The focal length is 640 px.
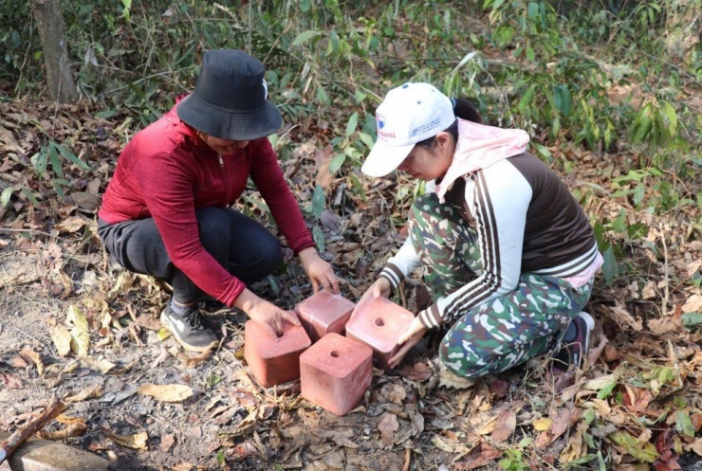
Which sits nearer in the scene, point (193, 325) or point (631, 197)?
point (193, 325)

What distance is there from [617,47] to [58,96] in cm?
435

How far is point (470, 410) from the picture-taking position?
7.47 ft

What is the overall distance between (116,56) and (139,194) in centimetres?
198

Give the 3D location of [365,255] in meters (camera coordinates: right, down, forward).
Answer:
(0.07, 0.09, 3.03)

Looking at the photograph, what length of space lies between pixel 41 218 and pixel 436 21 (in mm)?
2750

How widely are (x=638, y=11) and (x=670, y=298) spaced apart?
4576 millimetres

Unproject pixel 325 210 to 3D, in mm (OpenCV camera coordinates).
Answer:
(-129, -127, 3271)

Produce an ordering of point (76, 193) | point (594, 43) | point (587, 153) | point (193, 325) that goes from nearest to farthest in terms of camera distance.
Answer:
point (193, 325), point (76, 193), point (587, 153), point (594, 43)

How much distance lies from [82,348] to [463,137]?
163 centimetres

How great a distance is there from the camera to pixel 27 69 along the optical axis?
12.7ft

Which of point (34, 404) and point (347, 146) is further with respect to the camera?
point (347, 146)

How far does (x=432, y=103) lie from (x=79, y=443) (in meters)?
1.57

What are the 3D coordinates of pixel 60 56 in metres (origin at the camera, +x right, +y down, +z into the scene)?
(-1.60, -0.98, 3.50)

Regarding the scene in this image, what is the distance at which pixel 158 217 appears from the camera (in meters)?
2.13

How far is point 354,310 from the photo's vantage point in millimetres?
2373

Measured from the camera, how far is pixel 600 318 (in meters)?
2.60

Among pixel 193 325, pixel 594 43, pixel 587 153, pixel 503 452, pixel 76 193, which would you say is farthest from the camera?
pixel 594 43

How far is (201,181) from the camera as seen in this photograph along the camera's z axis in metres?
2.25

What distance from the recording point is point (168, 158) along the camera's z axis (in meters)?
2.10

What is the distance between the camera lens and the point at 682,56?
5363 mm

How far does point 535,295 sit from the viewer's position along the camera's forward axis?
2.20 meters

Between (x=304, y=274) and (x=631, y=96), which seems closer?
(x=304, y=274)
